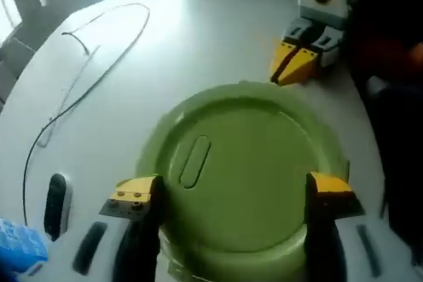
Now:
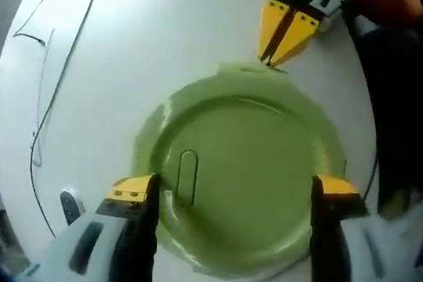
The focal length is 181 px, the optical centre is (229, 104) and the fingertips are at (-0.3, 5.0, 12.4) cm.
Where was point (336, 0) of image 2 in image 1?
[334, 41]
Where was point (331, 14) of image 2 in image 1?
[329, 50]
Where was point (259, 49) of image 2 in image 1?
[270, 73]
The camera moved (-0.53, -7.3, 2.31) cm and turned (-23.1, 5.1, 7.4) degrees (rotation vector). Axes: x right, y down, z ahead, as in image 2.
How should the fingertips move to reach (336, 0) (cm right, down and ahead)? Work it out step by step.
Match in image 1: (334, 41)
Lens distortion: too large to triangulate
Estimated depth ≈ 13.0 cm
Right of the camera ≈ 10.3 cm
Down from the camera ≈ -10.0 cm
Offset = (right, down, depth) - fingertips = (10.3, -10.0, 13.0) - (-0.3, 5.0, 12.4) = (10.6, -15.0, 0.6) cm
Between the fingers? no
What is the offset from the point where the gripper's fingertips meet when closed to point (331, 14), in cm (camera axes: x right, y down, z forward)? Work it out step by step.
Match in image 1: (329, 50)
Lens distortion: significant, but it mostly cancels in the depth
Corrected for the turn = (329, 50) rotated by (23.1, -5.1, -7.4) degrees = (316, -56)
Parallax in y = -56 - 14 = -70 px
Pixels from centre = -56 - 104 = -160 px
Depth = (focal length · move down - pixels from centre · move ahead) / parallax = (181 · (-7.3) - (-160) · 2.31) / (-70) = (-1321.3 - (-369.6)) / (-70) = -951.7 / (-70) = 13.6 cm
Right of the camera ≈ 9.6 cm
Down from the camera ≈ -8.5 cm
Offset = (right, down, depth) - fingertips = (9.6, -8.5, 13.6) - (-0.3, 5.0, 12.4) = (9.9, -13.5, 1.2) cm
Between the fingers? no
